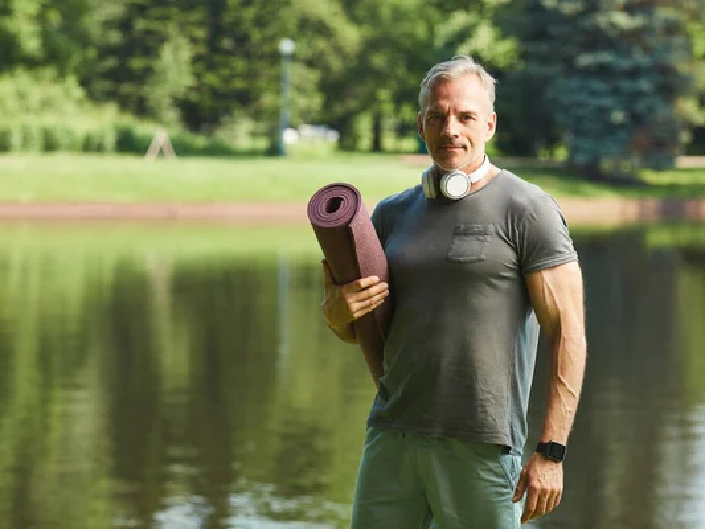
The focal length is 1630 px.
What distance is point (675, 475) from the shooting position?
9.10 m

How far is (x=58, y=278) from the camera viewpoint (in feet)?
69.7

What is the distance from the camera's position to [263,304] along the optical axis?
1826 cm

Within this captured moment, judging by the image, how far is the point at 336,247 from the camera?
13.1ft

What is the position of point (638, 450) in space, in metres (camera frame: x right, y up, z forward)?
(1.74, -1.13, 9.91)

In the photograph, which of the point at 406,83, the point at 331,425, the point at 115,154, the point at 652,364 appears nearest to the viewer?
the point at 331,425

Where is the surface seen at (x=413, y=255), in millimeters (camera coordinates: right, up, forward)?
(154, 22, 4120)

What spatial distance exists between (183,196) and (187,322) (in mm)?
21120

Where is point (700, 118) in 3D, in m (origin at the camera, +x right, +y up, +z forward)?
(11.39, 4.78, 53.26)

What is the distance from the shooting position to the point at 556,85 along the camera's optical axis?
5198 cm

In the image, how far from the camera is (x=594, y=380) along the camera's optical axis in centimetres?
1299

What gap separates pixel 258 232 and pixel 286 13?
3558 centimetres

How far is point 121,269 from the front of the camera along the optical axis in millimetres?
22635

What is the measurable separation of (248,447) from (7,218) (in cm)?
2544

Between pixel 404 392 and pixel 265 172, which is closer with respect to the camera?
pixel 404 392

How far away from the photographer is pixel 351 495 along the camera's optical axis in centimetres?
865

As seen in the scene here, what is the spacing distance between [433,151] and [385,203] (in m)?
0.25

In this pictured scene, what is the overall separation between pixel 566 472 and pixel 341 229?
18.6 ft

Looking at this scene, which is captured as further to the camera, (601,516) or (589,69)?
(589,69)

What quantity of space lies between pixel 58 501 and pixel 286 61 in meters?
48.9

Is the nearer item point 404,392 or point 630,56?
point 404,392

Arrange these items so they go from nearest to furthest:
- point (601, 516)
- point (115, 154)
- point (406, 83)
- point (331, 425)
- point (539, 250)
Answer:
point (539, 250), point (601, 516), point (331, 425), point (115, 154), point (406, 83)

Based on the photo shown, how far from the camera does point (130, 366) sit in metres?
13.5
